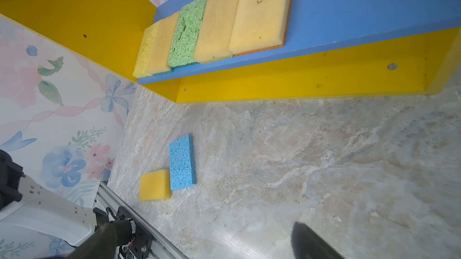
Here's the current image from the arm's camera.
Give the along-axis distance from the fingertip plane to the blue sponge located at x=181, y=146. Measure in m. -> 0.352 m
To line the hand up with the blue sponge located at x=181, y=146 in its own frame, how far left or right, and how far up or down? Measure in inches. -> 2.1 in to the left, 6.8 in down
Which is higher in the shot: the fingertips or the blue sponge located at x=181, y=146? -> the blue sponge located at x=181, y=146
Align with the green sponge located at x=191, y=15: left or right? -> left
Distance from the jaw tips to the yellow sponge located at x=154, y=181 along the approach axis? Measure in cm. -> 33.3 cm
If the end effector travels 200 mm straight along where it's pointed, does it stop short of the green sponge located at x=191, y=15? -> yes
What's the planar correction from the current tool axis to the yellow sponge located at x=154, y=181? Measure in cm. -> 13.1 cm to the left, 26.4 cm down
